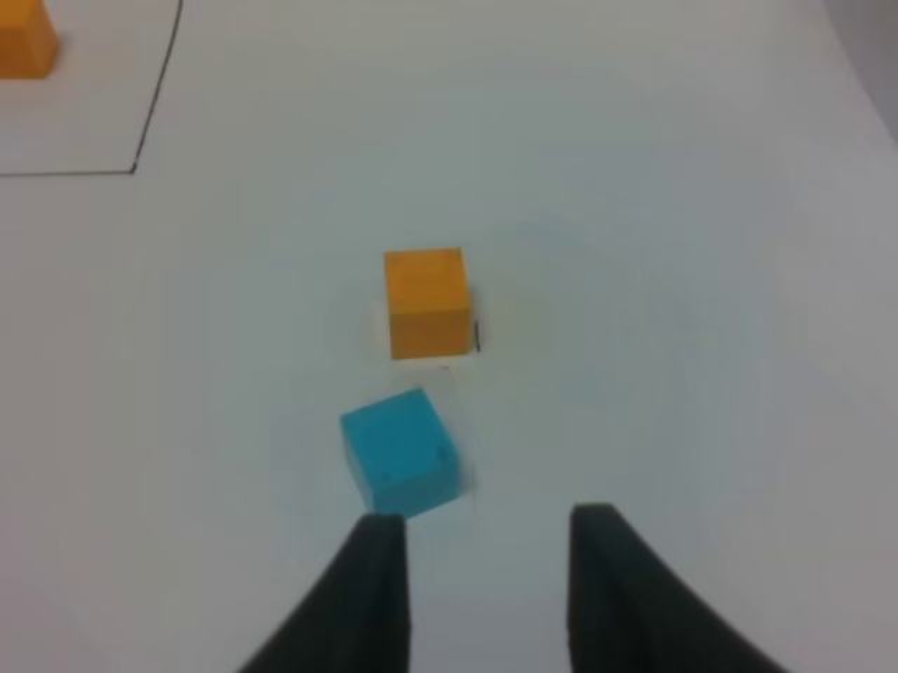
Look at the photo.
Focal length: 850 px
Please estimate how far the yellow cube at pixel (x=428, y=297) lies ahead of the gripper tips along its pointing axis. No need to be exact.
Answer: 30 centimetres
My fingers vs the sky-blue cube at pixel (x=400, y=449): how far apart, left to right? No need to be exact.
Answer: Left by 2 centimetres
How far to go forward till I'm level with the sky-blue cube at pixel (x=400, y=449)? No need to be exact.
Answer: 22 centimetres
